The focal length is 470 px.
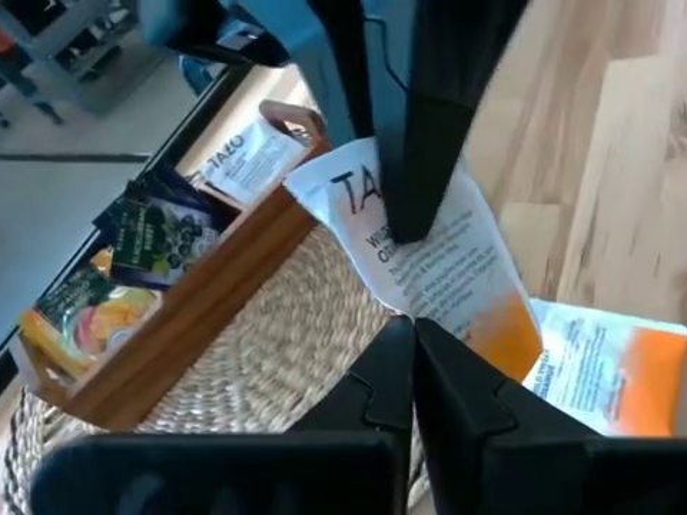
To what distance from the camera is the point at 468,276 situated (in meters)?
0.121

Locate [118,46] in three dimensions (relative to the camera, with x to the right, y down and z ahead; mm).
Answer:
(-1662, -1563, 3546)

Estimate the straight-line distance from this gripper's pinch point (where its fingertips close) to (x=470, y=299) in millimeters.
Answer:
22

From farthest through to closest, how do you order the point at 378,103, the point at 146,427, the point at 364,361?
the point at 146,427, the point at 378,103, the point at 364,361

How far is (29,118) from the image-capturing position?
3831 millimetres

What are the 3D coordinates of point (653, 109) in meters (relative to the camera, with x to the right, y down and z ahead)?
(0.204, -0.098, 0.289)

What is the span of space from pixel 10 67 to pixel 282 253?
386.7 cm

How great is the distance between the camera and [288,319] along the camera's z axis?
0.308 metres

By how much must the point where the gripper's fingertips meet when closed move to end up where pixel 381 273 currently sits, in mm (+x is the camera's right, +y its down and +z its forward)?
(-9, -16, 3)

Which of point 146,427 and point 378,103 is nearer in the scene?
point 378,103

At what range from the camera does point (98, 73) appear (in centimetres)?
343.2

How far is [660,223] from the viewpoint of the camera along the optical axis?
241 mm

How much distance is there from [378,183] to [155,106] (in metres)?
3.286

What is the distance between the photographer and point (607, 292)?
23.1 cm

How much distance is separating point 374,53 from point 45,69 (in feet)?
12.567

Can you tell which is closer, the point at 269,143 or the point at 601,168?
the point at 601,168

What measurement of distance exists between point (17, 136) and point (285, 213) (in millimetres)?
4194

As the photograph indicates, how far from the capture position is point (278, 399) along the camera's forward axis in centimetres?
27.4

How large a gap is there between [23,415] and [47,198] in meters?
2.884

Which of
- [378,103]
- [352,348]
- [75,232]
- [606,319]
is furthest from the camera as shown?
[75,232]

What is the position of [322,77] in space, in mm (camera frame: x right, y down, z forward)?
(-5, -46, 120)

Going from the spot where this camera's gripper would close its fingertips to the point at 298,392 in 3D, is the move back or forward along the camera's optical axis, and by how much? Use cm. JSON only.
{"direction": "forward", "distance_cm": 16.3}

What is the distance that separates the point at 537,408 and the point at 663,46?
372 millimetres

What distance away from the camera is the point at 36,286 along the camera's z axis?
2.270m

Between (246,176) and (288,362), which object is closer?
(288,362)

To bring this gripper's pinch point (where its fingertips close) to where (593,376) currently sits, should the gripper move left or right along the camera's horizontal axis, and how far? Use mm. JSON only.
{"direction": "right", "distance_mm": 99}

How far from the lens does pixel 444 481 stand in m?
0.077
